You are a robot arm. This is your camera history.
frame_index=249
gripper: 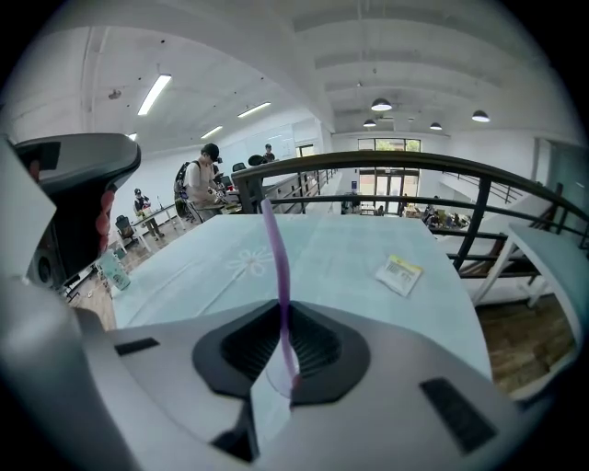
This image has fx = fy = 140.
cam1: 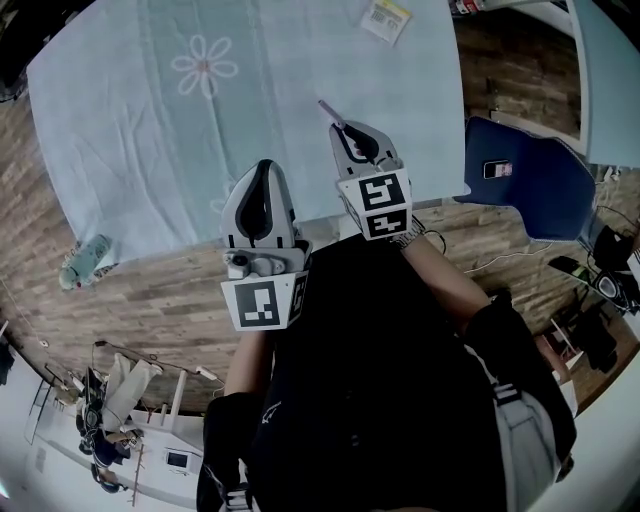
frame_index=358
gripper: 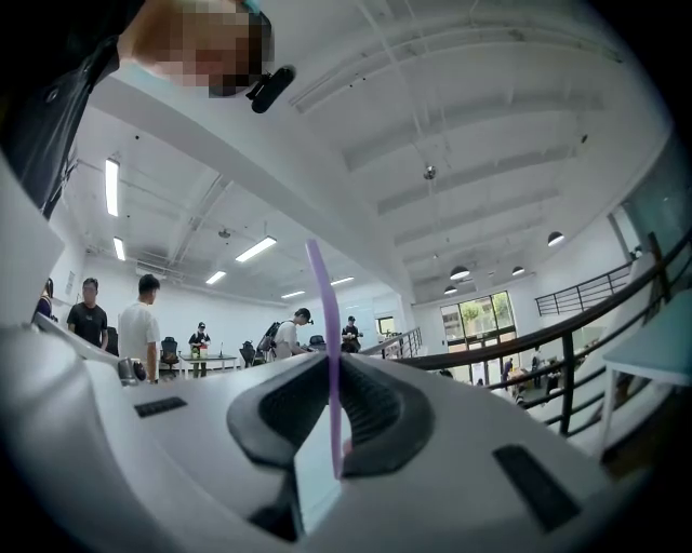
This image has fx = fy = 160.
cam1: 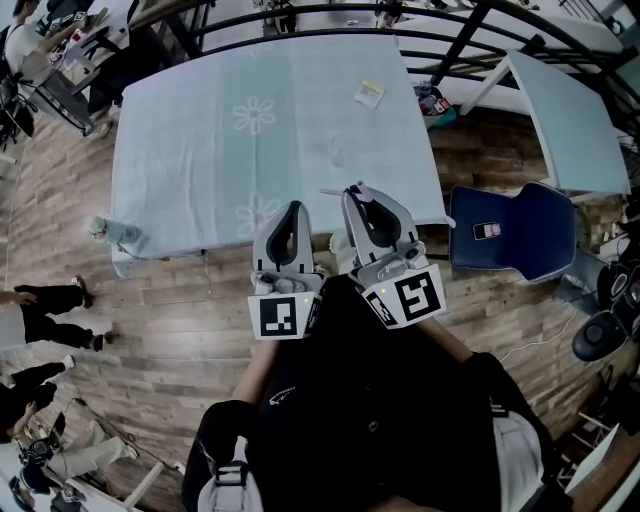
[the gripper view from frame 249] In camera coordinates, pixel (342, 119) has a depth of 4512 millimetres.
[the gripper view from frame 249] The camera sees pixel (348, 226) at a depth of 504 millimetres.
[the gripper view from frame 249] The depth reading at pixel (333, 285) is 288 millimetres.
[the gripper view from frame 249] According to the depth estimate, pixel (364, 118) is 4216 millimetres from the camera.
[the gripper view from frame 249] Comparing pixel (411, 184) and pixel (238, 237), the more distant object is pixel (411, 184).
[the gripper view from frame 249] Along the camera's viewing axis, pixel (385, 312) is 204 millimetres out.
